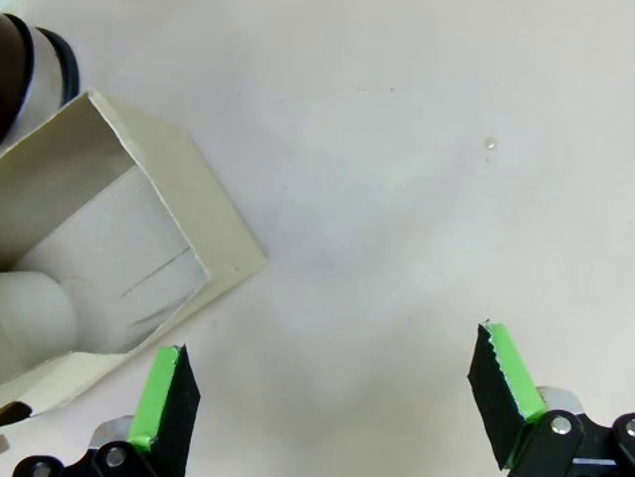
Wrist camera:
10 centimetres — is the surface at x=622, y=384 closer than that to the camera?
no

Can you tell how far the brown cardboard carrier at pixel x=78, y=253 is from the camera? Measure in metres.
0.256 metres

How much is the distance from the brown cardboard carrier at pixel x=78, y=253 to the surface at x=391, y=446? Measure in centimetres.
20.2 centimetres

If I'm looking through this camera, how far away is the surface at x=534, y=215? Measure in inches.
9.0 inches

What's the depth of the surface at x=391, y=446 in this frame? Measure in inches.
9.2 inches

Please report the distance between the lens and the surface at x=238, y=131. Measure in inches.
9.8 inches

